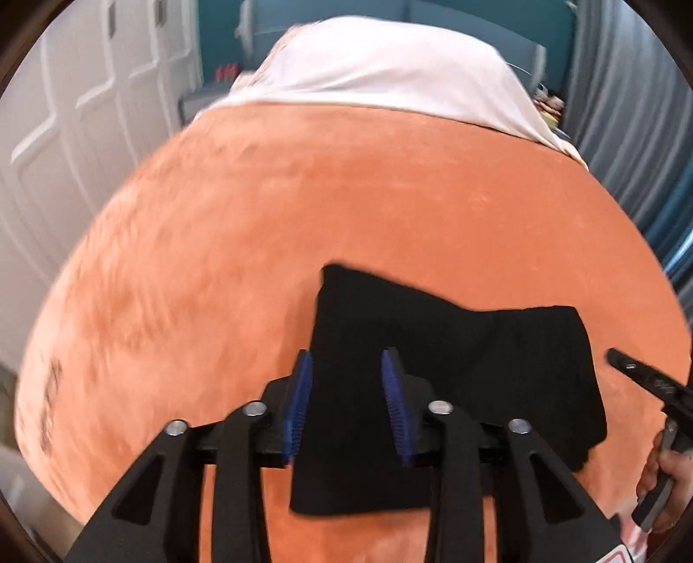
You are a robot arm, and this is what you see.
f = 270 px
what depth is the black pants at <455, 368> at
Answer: Approx. 24.1 centimetres.
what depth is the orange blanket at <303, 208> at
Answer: Approx. 40.0 centimetres.
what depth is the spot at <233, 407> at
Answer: Approx. 22.3 centimetres.
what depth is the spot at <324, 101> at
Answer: Approx. 76.2 centimetres.
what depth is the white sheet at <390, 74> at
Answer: Approx. 72.6 centimetres.
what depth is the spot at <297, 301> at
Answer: Approx. 30.6 centimetres.
